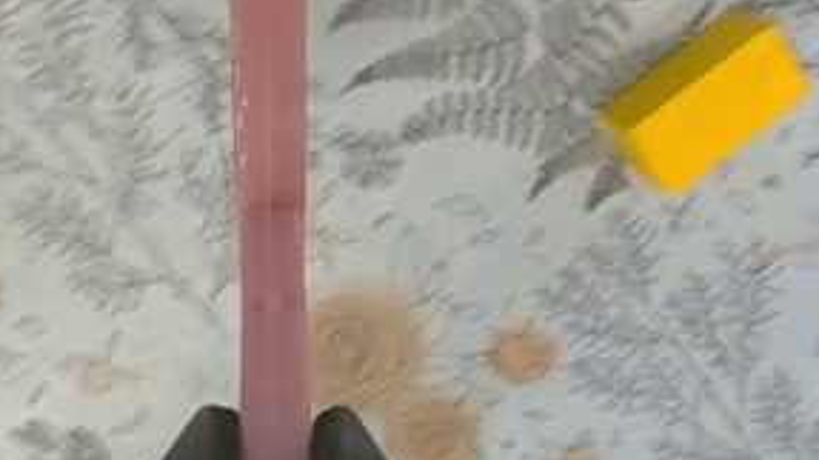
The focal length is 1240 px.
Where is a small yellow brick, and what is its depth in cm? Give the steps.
Location: (729, 81)
Edges: (628, 159), (783, 42)
Size in the image = sqrt((783 - 628)^2 + (159 - 42)^2) = 194 px
Real size: about 5.3 cm
Depth = focal length * real size / size in the image = 1240 * 5.3 / 194 = 33.9 cm
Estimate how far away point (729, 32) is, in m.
0.35
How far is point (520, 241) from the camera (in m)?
0.38
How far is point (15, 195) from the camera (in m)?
0.35
